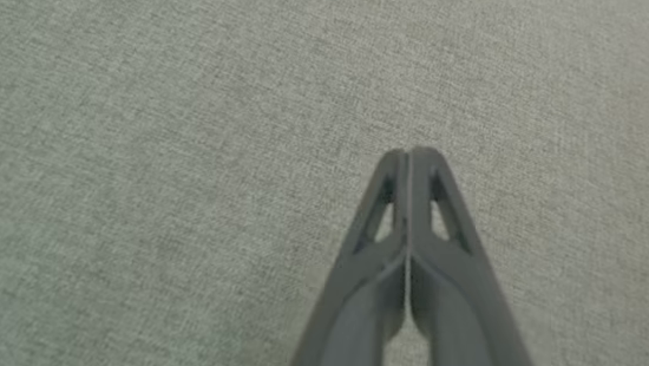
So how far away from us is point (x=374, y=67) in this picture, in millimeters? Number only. 207
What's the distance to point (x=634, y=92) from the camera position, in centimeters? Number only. 24.0
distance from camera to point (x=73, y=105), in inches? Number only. 6.8
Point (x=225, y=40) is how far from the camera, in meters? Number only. 0.198
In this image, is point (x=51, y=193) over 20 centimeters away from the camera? no
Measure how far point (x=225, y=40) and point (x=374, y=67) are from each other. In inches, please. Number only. 2.1
